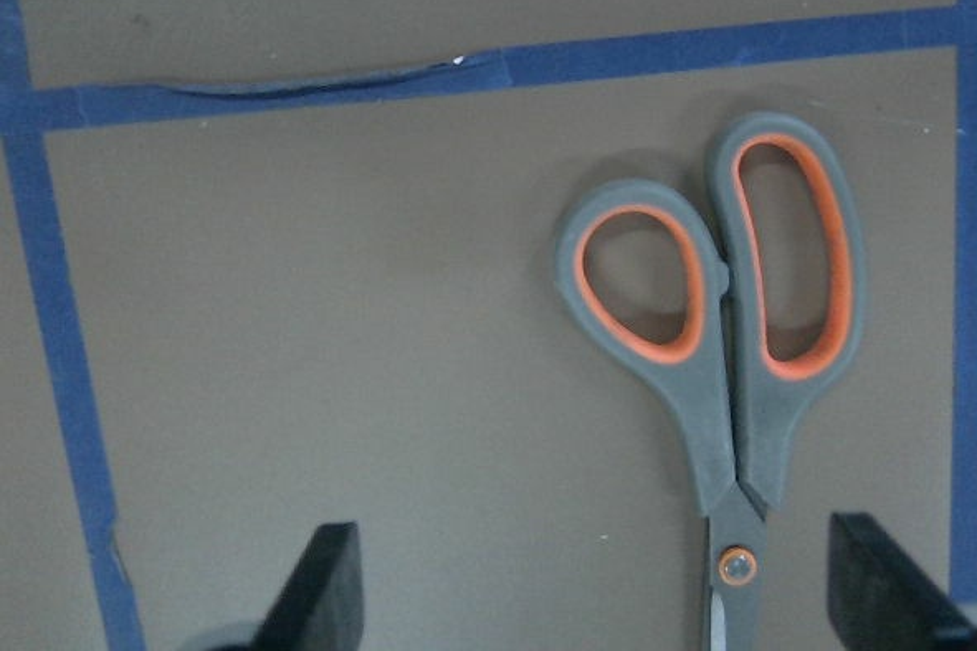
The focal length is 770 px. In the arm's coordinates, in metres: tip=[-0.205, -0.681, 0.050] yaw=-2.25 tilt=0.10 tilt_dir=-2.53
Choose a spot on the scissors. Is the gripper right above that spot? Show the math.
Scissors: at (736, 410)
Where the gripper would land: (561, 449)
Gap right in the image: about 0.045 m
Gap up in the image: about 0.012 m
Image right, in the arm's axes = (cos(yaw), sin(yaw)) = (cos(-2.25), sin(-2.25)) = (-0.628, -0.778)
Image up, in the arm's axes = (-sin(yaw), cos(yaw)) = (0.778, -0.628)
Move = gap right * image right + gap up * image up = 0.045 * (-0.628, -0.778) + 0.012 * (0.778, -0.628) = (-0.019, -0.043) m
Target = tip + move = (-0.205, -0.681) + (-0.019, -0.043) = (-0.224, -0.724) m
Length of the move = sqrt((-0.019)^2 + (-0.043)^2) = 0.047 m
Lined up (within 0.02 m)? 0.047 >= 0.02, so no
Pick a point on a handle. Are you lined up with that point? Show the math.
Handle: at (777, 390)
Where the gripper would land: (561, 449)
Gap right in the image: about 0.055 m
Gap up in the image: about 0.018 m
Image right, in the arm's axes = (cos(yaw), sin(yaw)) = (cos(-2.25), sin(-2.25)) = (-0.628, -0.778)
Image up, in the arm's axes = (-sin(yaw), cos(yaw)) = (0.778, -0.628)
Move = gap right * image right + gap up * image up = 0.055 * (-0.628, -0.778) + 0.018 * (0.778, -0.628) = (-0.021, -0.054) m
Target = tip + move = (-0.205, -0.681) + (-0.021, -0.054) = (-0.226, -0.735) m
Length of the move = sqrt((-0.021)^2 + (-0.054)^2) = 0.058 m
Lined up (within 0.02 m)? 0.058 >= 0.02, so no
